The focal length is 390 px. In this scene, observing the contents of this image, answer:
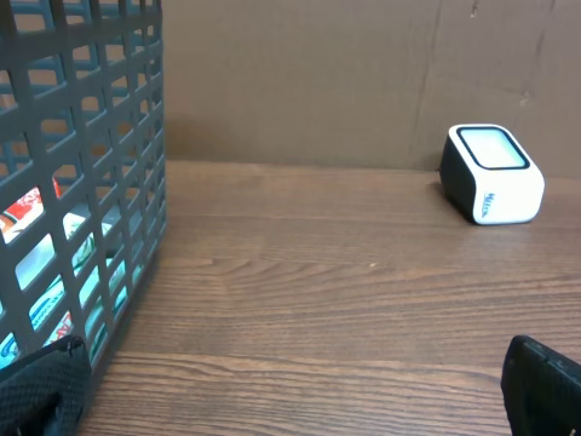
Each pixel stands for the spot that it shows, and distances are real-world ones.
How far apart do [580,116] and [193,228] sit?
57.6cm

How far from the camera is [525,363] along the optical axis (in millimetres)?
85

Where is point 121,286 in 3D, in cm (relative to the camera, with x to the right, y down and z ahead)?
(-11.6, 4.7, 27.0)

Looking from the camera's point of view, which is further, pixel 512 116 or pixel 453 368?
pixel 512 116

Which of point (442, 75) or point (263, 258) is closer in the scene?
point (263, 258)

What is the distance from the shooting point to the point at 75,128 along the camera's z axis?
0.608 feet

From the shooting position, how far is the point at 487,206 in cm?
46.6

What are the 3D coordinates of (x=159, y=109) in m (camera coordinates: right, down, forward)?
(-0.103, -0.084, 0.306)

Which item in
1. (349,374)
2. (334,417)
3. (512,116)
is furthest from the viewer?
(512,116)

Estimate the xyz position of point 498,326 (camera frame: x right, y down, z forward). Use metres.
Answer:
(0.179, 0.093, 0.337)

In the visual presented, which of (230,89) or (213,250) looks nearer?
(213,250)

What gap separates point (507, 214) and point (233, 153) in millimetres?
403

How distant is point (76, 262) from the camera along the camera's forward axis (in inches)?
7.99

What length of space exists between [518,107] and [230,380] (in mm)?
552

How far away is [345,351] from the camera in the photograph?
30.8 centimetres

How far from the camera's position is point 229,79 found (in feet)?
1.895

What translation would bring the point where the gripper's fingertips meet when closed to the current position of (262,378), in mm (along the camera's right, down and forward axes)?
(-20, 83, 190)

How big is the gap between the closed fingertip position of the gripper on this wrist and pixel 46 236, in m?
0.142

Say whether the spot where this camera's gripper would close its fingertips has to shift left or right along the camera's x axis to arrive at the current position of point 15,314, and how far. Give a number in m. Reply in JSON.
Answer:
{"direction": "left", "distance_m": 0.107}

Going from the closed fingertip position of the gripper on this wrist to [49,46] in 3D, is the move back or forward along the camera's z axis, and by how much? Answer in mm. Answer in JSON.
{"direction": "forward", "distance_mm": 61}

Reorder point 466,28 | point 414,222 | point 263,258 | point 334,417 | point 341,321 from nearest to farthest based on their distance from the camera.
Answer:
point 334,417 < point 341,321 < point 263,258 < point 414,222 < point 466,28

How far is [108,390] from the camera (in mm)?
273

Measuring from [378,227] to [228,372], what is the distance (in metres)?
0.259

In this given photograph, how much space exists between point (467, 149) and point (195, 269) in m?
0.355

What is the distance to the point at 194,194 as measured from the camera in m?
0.529

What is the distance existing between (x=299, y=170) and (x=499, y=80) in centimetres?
31.2

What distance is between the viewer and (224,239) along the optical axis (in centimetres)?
43.8
